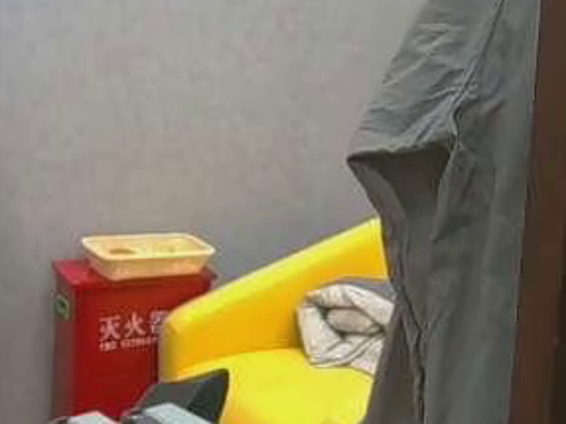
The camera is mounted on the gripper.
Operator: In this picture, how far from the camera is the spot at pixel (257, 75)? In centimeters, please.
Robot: 195.2 centimeters
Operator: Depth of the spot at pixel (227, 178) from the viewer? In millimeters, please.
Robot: 1961 millimeters
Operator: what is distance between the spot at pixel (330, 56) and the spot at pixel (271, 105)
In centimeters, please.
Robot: 22.0 centimeters
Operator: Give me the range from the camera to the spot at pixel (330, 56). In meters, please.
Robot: 2.048 meters
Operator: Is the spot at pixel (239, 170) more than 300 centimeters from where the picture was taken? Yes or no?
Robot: no
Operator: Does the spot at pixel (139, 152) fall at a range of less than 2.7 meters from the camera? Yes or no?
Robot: yes
